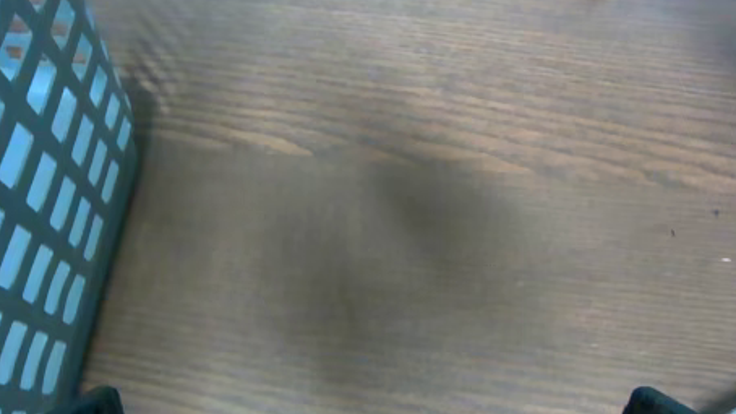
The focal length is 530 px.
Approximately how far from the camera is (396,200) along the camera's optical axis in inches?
14.29

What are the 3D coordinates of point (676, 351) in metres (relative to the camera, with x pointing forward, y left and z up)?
(0.323, -0.193, -0.090)

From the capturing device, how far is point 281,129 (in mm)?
386

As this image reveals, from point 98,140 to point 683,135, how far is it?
0.397m

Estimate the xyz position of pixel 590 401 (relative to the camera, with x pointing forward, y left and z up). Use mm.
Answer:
(309, -134, -117)

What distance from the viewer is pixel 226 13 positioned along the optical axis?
1.418 ft

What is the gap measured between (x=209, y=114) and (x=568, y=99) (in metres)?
0.269

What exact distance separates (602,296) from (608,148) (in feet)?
0.374

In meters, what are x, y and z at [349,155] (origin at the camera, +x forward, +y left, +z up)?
(0.378, 0.013, 0.037)

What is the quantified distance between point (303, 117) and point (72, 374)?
0.222m

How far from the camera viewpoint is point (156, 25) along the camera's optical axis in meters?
0.425

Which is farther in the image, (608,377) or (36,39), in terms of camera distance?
(608,377)

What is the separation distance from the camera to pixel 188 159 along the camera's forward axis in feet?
1.223

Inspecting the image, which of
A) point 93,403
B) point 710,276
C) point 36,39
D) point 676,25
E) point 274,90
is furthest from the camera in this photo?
point 676,25

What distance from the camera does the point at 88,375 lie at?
0.307 m

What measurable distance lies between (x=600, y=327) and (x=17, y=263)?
0.320 m

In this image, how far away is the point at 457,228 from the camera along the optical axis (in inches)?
13.98

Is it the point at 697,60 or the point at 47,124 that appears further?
the point at 697,60

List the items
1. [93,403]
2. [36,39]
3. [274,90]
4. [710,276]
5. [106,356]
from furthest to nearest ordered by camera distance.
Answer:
[274,90] → [710,276] → [106,356] → [36,39] → [93,403]

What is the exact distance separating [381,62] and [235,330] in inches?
8.99

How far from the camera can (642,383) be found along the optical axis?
0.314 meters

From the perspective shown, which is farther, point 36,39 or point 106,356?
point 106,356

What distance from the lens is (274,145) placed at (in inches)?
14.94
